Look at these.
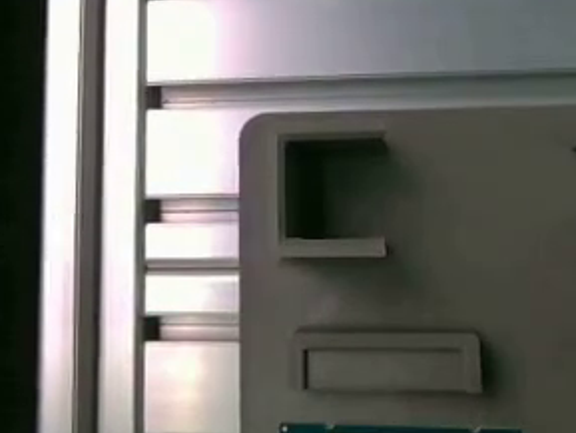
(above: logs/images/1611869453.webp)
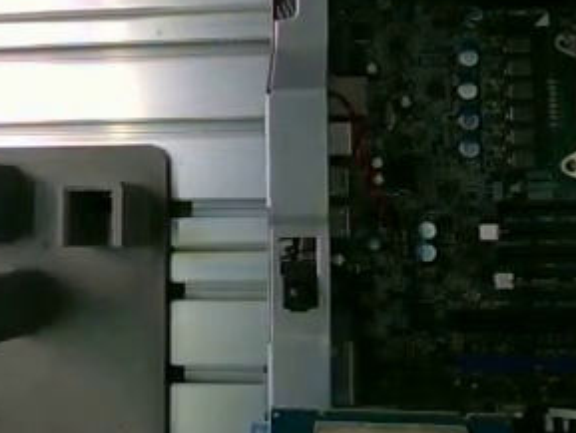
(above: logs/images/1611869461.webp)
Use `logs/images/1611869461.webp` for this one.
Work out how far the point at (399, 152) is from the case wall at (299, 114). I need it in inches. 6.0 in
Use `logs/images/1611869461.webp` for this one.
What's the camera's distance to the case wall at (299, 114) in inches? 8.4 in
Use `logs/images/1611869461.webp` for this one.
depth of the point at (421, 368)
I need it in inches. 14.0 in
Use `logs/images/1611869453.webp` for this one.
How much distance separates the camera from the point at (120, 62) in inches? 10.8 in
